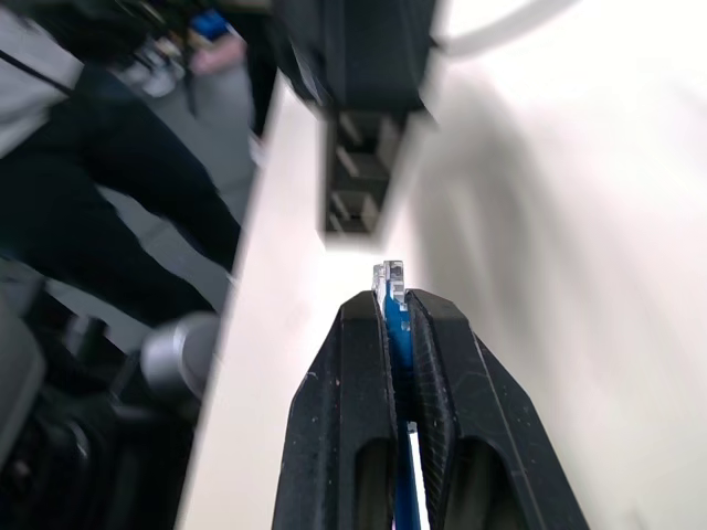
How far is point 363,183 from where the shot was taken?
12.5cm

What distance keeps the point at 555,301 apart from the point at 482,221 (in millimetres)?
50

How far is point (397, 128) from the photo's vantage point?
0.106 m

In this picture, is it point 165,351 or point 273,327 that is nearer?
point 273,327

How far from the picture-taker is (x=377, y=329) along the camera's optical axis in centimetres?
7.6

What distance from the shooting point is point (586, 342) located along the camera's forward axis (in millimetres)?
153

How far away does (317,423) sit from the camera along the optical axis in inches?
2.42

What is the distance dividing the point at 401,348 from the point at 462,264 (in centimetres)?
11.5

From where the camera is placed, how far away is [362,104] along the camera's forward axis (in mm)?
99

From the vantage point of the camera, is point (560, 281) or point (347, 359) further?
point (560, 281)

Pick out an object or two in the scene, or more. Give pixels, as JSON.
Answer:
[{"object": "blue Ethernet cable", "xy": [394, 330]}]

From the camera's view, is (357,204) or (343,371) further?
(357,204)

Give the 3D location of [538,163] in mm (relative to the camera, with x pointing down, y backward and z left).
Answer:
(-48, -207, -91)

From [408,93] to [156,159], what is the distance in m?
0.849

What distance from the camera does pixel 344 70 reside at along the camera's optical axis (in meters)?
0.096

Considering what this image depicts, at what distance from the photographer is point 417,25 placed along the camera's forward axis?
98mm

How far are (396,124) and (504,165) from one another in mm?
127

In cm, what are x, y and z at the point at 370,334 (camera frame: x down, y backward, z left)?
(1.2, -7.5, -0.4)
